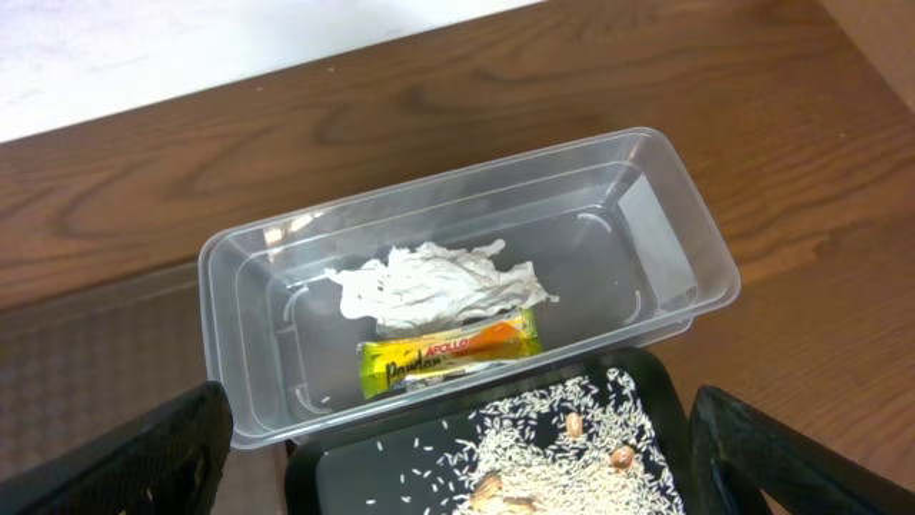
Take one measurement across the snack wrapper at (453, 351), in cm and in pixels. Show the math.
Actual size ≈ 13.5 cm
Endpoints: (360, 372), (536, 334)
Size in pixels = √((536 − 360)² + (372 − 334)²) = 180 px
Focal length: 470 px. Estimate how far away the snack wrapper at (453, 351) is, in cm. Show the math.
Depth = focal length × actual size / size in pixels = 470 × 13.5 / 180 = 35.2 cm
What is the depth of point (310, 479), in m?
0.336
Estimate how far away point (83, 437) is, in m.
0.342
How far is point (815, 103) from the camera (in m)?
0.470
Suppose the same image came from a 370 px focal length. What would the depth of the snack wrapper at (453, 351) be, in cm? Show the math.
Depth = focal length × actual size / size in pixels = 370 × 13.5 / 180 = 27.8 cm
